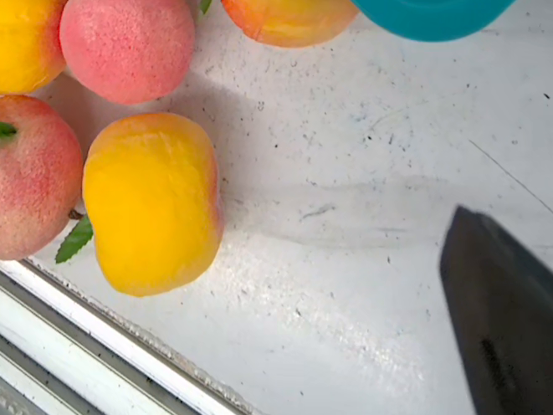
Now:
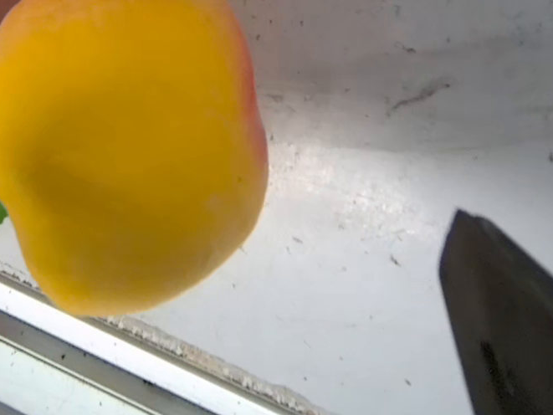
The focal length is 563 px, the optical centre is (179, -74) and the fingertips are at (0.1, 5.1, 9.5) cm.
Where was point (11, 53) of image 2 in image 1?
[103, 152]
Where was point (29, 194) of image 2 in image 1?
[107, 221]
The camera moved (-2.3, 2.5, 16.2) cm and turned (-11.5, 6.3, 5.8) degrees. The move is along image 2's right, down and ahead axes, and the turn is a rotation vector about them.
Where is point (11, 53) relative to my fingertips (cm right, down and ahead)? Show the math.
Same point in image 1: (103, 152)
Lens distortion: small, but non-square pixels can throw off triangulation
Depth by eye ~ 13.4 cm
Right of the camera ~ -4.0 cm
Down from the camera ~ 2.8 cm
Offset = (right, down, depth) - fingertips = (-4.0, 2.8, 13.4) - (0.1, 5.1, 9.5) = (-4.1, -2.3, 3.9) cm
If I closed now, would that point be between the fingertips? no
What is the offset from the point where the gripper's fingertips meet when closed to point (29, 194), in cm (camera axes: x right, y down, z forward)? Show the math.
Same point in image 1: (107, 221)
Lens distortion: small, but non-square pixels can throw off triangulation
Depth by eye ~ 11.9 cm
Right of the camera ~ -3.2 cm
Down from the camera ~ 5.3 cm
Offset = (right, down, depth) - fingertips = (-3.2, 5.3, 11.9) - (0.1, 5.1, 9.5) = (-3.3, 0.2, 2.4) cm
If I closed now, would that point be between the fingertips? no
